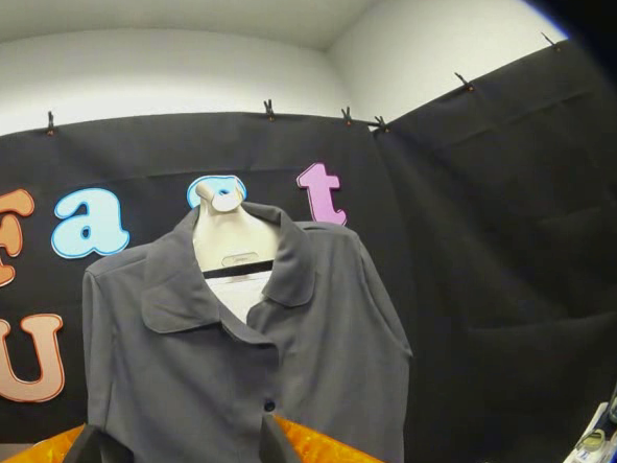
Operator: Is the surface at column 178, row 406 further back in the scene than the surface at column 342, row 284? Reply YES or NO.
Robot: NO.
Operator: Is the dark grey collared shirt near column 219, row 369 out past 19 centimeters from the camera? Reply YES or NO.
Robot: YES.
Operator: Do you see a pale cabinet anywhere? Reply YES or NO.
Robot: NO.
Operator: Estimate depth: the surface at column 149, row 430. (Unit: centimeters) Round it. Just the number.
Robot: 29
